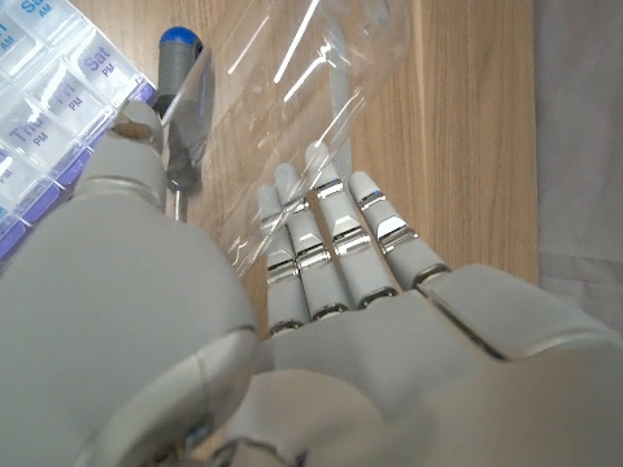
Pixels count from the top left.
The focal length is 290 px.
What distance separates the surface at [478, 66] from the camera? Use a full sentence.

In camera coordinates, the surface at [478, 66] has a depth of 34.8 cm.

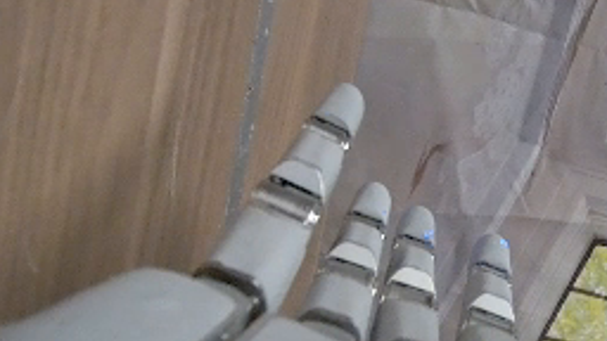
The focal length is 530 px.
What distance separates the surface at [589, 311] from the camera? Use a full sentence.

In camera coordinates, the surface at [589, 311] has a depth of 48.3 cm.

